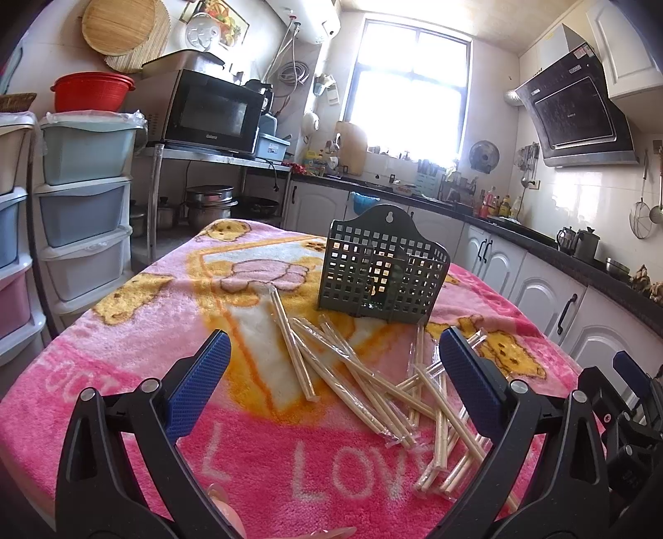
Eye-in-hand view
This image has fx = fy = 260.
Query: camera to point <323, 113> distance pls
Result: 2.021 m.
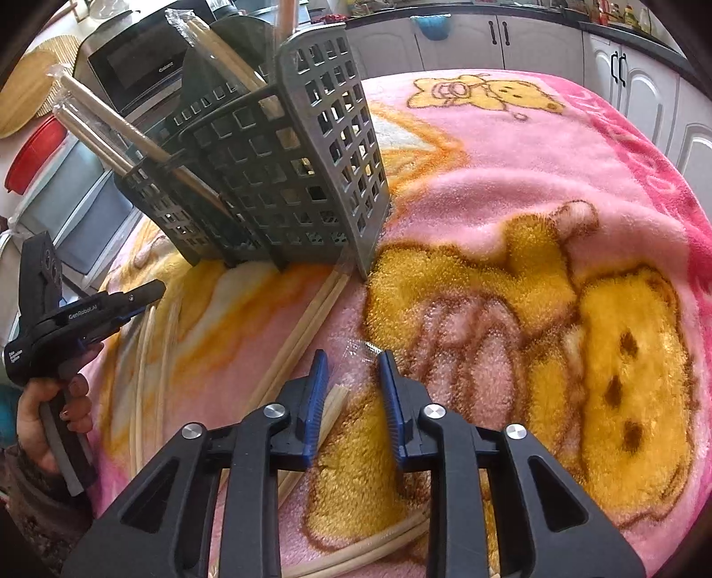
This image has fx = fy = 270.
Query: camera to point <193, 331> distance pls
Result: 0.168 m.
